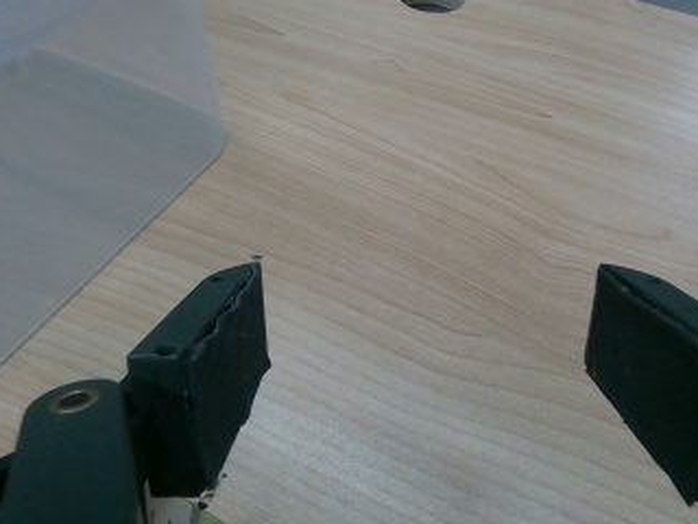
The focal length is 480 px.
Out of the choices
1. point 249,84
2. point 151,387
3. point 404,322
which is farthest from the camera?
point 249,84

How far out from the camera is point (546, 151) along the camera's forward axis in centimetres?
24.6

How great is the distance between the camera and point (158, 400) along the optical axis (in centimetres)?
6.7

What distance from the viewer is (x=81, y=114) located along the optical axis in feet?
0.546

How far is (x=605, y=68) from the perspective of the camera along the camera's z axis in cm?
29.3

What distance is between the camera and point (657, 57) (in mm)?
302

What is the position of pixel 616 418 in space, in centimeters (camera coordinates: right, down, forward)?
(9.6, 5.6, 16.3)

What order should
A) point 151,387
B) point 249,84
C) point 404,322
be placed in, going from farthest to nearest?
point 249,84 > point 404,322 > point 151,387

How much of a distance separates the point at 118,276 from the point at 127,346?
0.033m

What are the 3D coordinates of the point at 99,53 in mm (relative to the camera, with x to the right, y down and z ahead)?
(-82, -69, 162)

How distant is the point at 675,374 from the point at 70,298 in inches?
7.90

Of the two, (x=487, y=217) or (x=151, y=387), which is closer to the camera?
(x=151, y=387)

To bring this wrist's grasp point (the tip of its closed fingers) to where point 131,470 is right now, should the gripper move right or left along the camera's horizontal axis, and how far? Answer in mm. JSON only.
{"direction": "left", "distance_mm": 41}

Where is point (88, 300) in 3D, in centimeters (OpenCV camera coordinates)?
(-10.1, 1.5, 19.2)

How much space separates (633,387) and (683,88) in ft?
0.955

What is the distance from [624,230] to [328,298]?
143 mm

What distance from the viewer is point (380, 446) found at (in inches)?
6.22

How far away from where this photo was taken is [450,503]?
14.7 cm

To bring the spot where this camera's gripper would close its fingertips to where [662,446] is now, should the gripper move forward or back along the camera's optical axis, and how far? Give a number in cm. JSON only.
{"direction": "back", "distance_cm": 3.9}

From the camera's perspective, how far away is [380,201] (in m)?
0.223

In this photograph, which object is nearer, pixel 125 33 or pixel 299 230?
pixel 125 33

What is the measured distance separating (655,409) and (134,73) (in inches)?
7.48

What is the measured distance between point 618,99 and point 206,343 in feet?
0.972

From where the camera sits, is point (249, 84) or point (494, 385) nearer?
point (494, 385)

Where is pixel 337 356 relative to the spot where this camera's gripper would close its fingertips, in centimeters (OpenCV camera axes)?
(-2.2, 2.9, 6.6)

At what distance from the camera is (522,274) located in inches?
7.84

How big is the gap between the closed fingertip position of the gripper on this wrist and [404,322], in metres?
0.076
